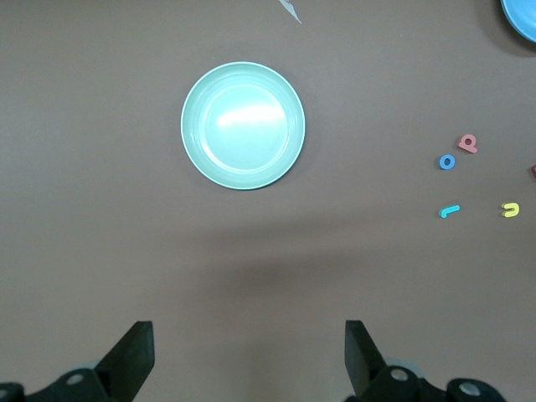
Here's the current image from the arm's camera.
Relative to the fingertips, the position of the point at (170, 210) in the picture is higher.
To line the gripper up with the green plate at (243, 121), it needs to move 4 centimeters left.
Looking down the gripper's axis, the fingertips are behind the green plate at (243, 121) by 38 centimeters.
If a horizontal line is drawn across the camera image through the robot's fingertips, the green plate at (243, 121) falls above it.
